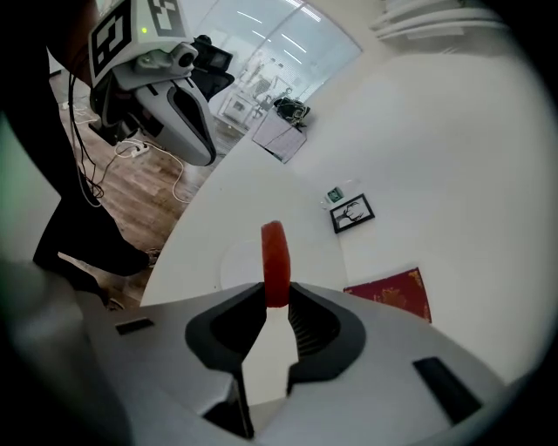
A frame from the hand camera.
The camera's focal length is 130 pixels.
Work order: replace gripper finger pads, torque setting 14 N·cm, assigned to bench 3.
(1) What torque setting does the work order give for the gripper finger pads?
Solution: The torque setting is 14 N·cm.
(2) What's the camera's distance to the point at 275,253? A rough figure will do.
Solution: 100 mm
(3) Give me the range from the camera to pixel 187,288. A rough figure will do.
Solution: 170 mm
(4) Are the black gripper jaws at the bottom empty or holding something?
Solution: Holding a reddish-orange object
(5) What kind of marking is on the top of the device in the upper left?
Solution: A blocky black-and-white square marker
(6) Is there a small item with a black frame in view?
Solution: Yes, there is.
